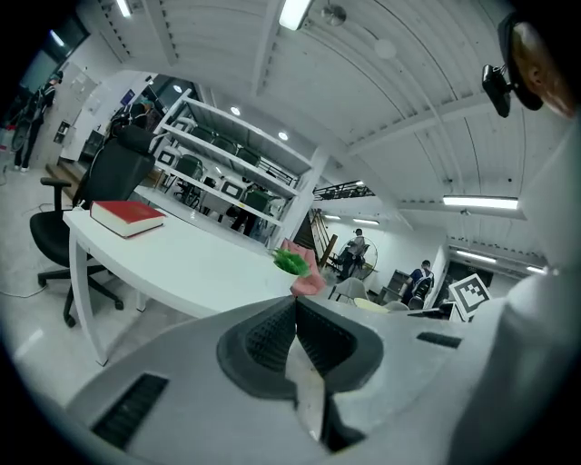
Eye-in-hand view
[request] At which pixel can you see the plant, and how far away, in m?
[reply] x=290, y=262, 0.4 meters
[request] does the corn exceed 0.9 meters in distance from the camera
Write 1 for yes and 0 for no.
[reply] No corn in view
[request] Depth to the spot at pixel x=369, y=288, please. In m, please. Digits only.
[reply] 3.7
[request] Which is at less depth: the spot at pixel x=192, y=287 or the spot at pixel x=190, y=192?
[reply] spot at pixel x=192, y=287
